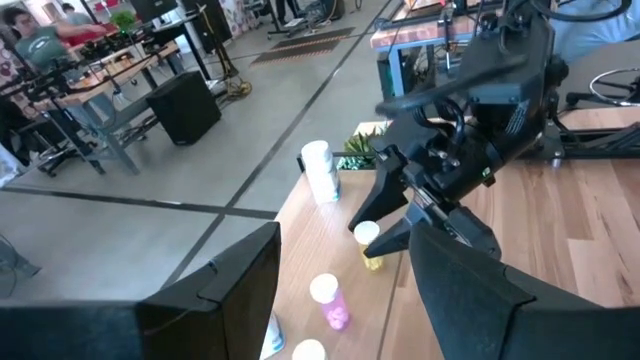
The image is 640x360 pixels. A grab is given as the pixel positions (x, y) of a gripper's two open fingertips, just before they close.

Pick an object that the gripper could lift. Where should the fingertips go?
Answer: [[310, 316], [354, 293]]

